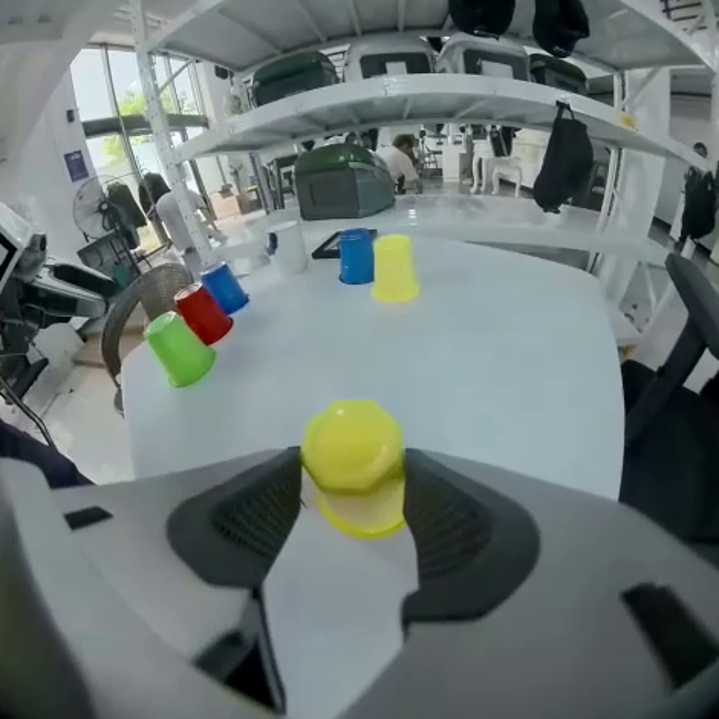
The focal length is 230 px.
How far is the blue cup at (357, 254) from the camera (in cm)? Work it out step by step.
True size ~ 8.4 cm
Edge pixels: (357, 230), (357, 283)
Size in pixels = 283 - 230 = 53 px
Depth = focal length * true size / size in pixels = 230 * 8.4 / 53 = 36.5 cm
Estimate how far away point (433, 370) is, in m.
0.216
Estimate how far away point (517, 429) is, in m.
0.156
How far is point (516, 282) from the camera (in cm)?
30.7
